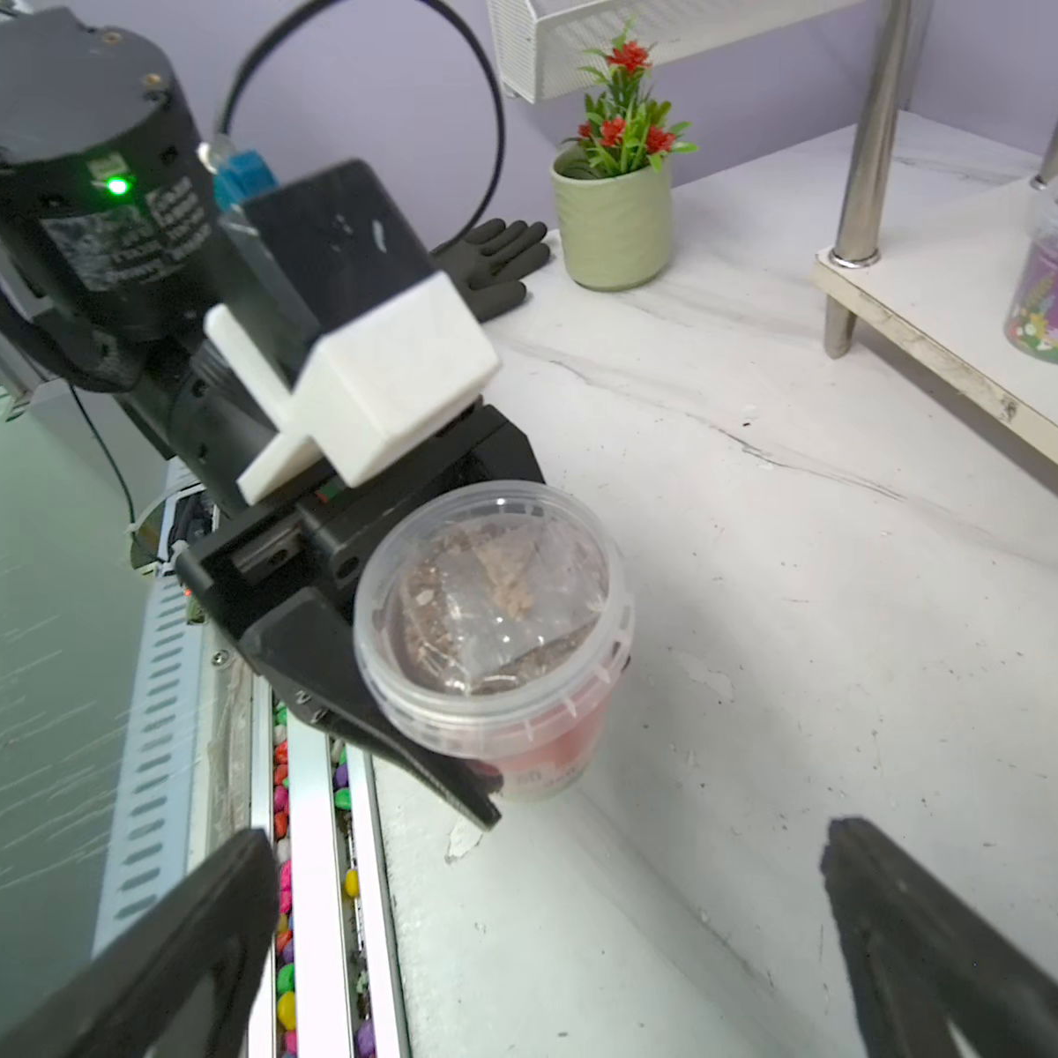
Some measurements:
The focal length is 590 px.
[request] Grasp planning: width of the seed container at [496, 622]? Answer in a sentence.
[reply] To fit around the seed container at [496, 622], the fingers should spread 6.8 cm.
